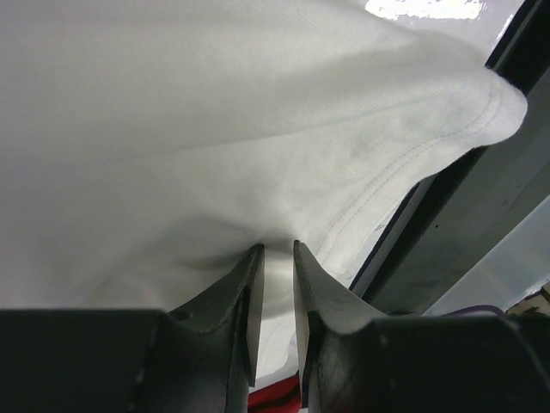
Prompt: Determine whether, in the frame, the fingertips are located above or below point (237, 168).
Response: below

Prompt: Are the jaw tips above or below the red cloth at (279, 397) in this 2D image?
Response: above

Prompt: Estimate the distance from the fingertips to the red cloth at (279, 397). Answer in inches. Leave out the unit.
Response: 12.0

